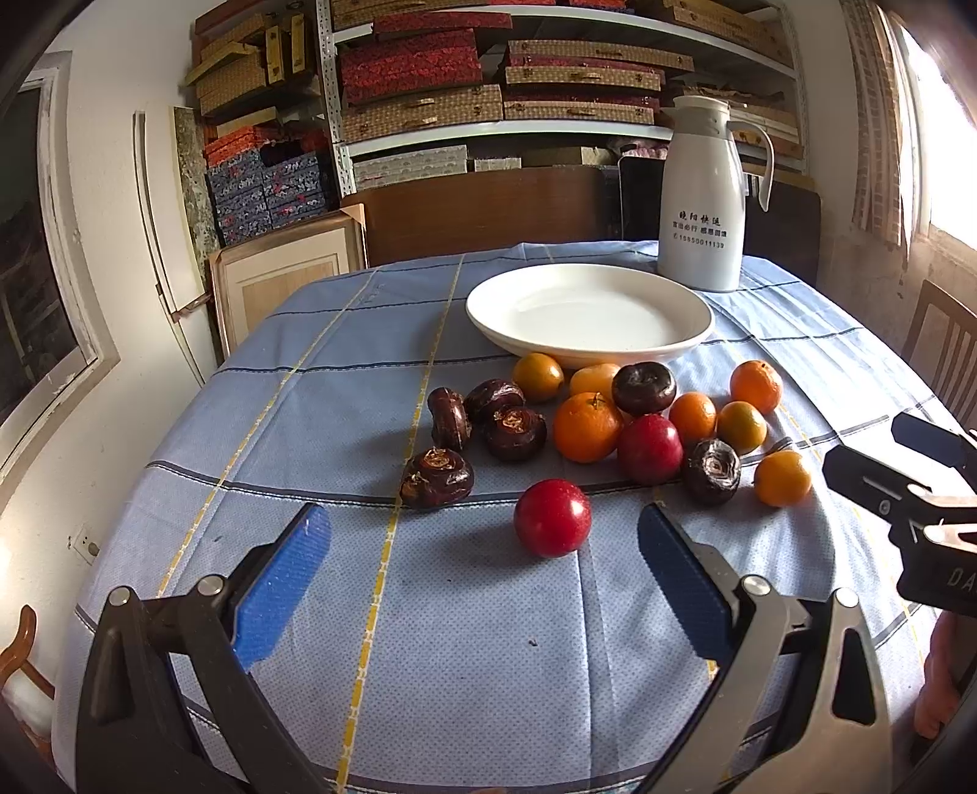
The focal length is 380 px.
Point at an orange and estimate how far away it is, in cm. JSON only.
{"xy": [588, 422], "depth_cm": 21.6}
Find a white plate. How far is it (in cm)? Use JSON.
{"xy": [585, 315], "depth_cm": 39.7}
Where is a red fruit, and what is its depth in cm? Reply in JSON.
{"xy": [551, 519], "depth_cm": 16.7}
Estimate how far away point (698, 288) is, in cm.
47.3
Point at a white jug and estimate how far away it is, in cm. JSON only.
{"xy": [703, 185], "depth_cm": 39.1}
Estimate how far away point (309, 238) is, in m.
1.097
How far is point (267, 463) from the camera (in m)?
0.259
